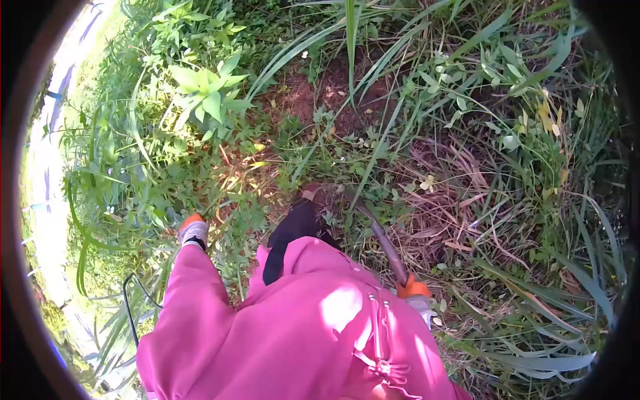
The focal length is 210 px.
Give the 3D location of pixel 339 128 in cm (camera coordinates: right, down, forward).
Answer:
(5.3, -40.8, 115.2)

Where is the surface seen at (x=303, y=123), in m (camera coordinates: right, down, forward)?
(-0.153, -0.422, 1.104)

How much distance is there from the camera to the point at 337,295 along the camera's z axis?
21.7cm

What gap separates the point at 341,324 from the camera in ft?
0.611

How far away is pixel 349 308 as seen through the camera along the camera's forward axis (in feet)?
0.676

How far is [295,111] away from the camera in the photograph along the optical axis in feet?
3.514

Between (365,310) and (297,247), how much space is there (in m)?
0.253

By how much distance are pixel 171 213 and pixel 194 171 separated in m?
0.338

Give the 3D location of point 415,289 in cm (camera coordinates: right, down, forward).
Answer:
(24.1, 26.1, 50.4)

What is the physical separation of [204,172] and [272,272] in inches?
25.77

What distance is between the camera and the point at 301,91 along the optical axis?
1045 millimetres

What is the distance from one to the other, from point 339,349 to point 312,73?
101.1 centimetres

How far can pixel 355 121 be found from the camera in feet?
3.631

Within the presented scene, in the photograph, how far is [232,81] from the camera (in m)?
0.317

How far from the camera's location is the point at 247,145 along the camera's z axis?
0.709 meters

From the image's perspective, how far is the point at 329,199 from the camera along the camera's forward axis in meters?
1.157
